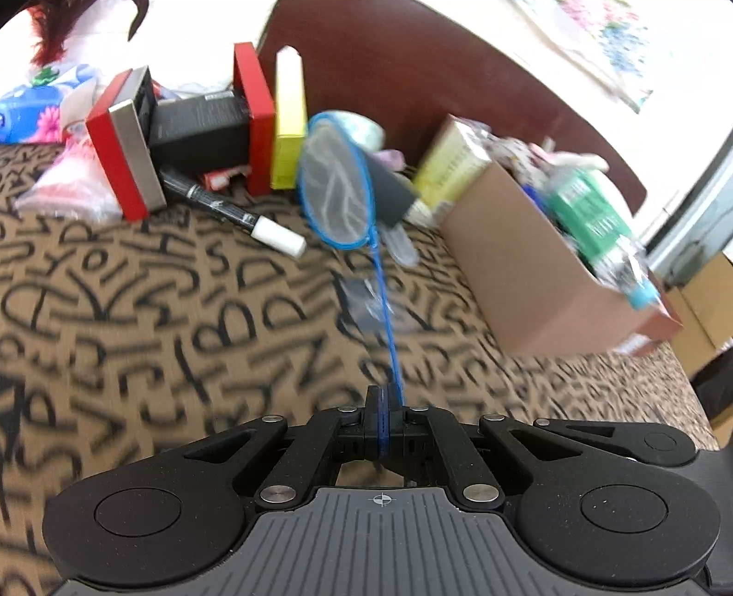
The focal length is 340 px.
From where the picture was taken, the spot at x=266, y=292 is about 24.2 cm away.
The range from the camera to the spot at x=400, y=287 is 30.8 cm.
Looking through the camera, the spot at x=633, y=323 is about 35.1 cm away.
